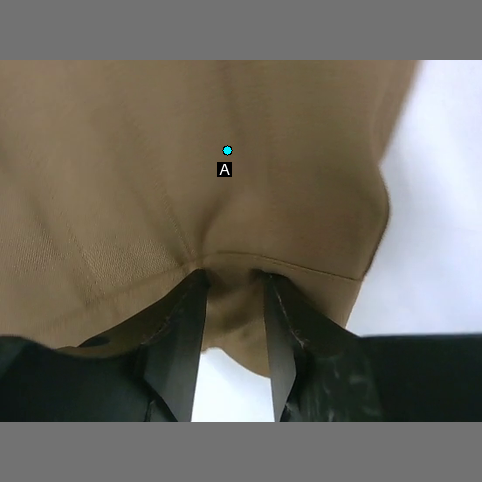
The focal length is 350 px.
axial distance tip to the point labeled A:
3 cm
